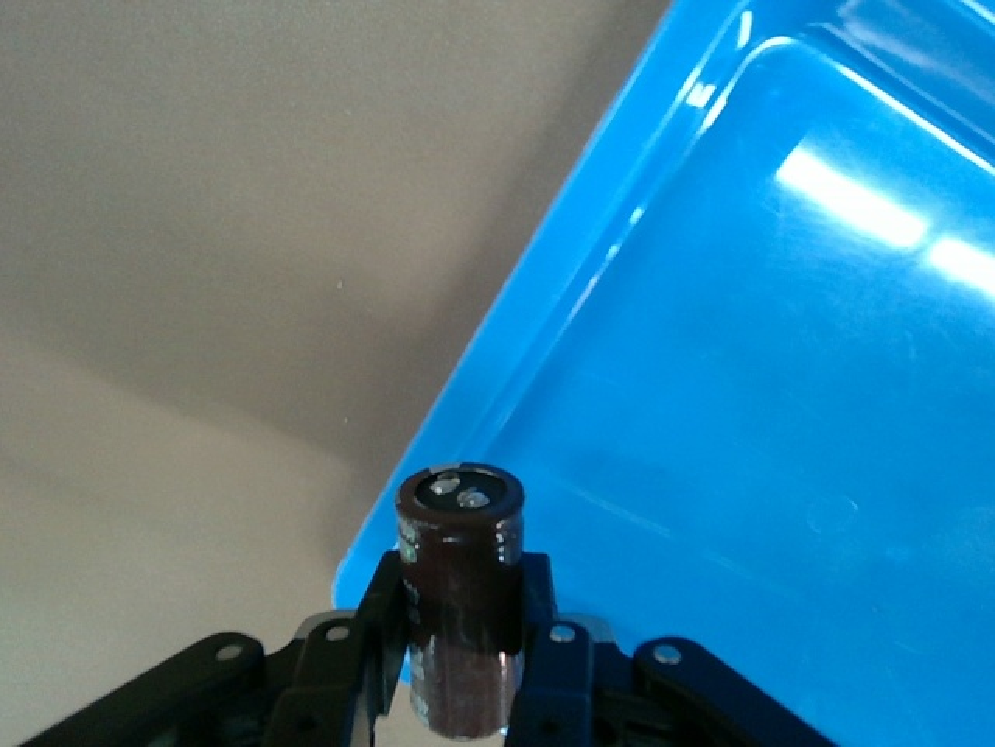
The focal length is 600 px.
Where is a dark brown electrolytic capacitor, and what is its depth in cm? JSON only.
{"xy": [457, 509], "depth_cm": 12.7}
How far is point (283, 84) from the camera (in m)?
0.175
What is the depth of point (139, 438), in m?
0.231
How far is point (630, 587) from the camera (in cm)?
22.5
